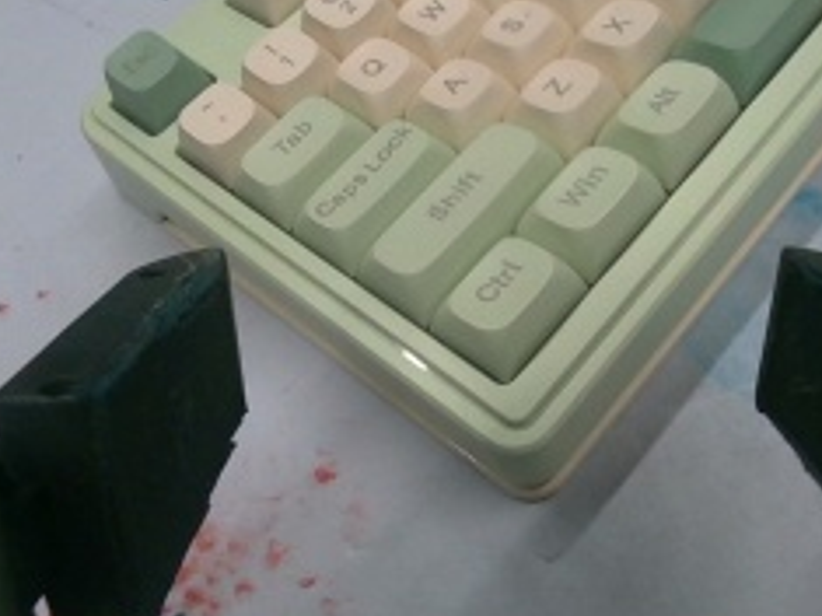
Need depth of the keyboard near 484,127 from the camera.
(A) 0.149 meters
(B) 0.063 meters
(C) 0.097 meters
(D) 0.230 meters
(A)
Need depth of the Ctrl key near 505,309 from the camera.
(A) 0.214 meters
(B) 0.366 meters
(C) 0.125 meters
(C)
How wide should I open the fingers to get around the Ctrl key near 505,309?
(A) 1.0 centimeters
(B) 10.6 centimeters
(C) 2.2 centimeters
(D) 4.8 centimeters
(C)
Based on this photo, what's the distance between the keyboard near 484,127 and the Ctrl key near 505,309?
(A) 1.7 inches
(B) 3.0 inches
(A)
